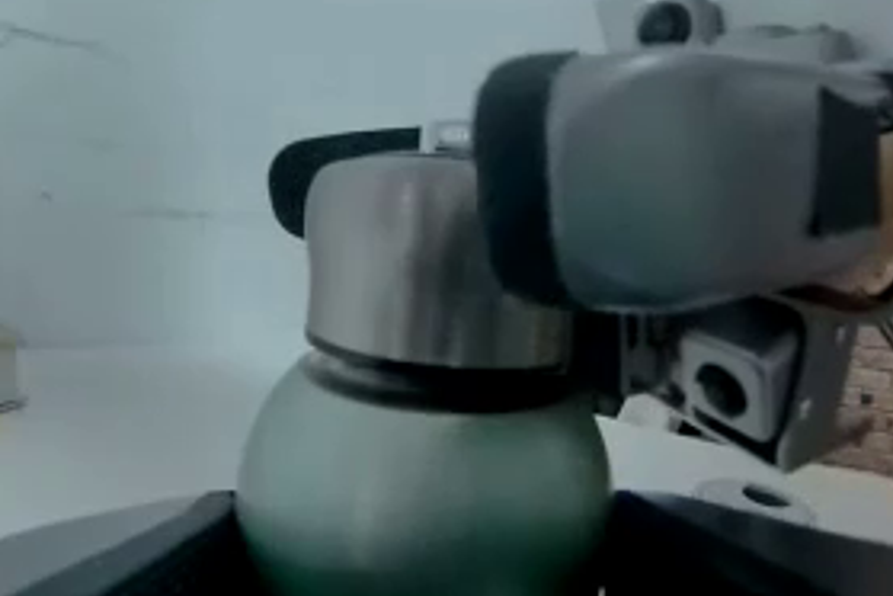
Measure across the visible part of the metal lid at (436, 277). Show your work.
Real size ≈ 3.8 cm
Edges: (436, 155), (436, 366)
Apparent size = 366 - 155 = 211 px
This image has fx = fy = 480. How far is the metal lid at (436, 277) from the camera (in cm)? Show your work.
Depth = focal length · real size / apparent size = 480 · 3.8 / 211 = 8.6 cm
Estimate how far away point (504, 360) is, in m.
0.087
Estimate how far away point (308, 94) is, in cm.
59.3
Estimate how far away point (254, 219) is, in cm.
54.7
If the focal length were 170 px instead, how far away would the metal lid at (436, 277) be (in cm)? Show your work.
Depth = focal length · real size / apparent size = 170 · 3.8 / 211 = 3.1 cm
